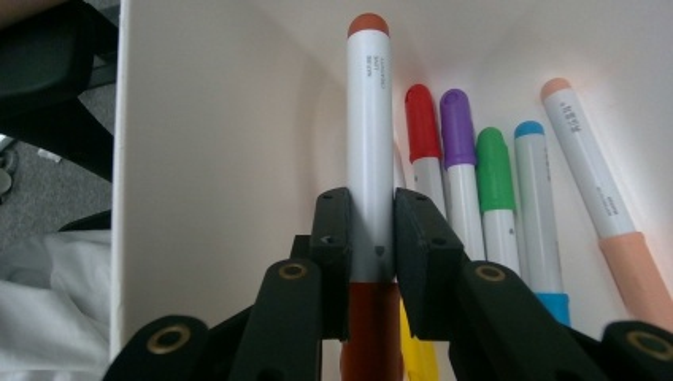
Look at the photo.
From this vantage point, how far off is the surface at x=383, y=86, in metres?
Approximately 0.108m
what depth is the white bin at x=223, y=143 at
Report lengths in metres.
Approximately 0.106m
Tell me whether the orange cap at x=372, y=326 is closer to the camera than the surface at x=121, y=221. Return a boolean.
False
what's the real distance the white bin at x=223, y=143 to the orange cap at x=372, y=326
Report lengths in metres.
Approximately 0.068m
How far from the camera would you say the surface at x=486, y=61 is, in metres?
Approximately 0.189m
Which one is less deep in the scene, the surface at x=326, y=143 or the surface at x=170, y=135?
The surface at x=170, y=135
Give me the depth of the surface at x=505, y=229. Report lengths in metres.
Approximately 0.168m
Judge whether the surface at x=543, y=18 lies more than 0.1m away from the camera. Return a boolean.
True
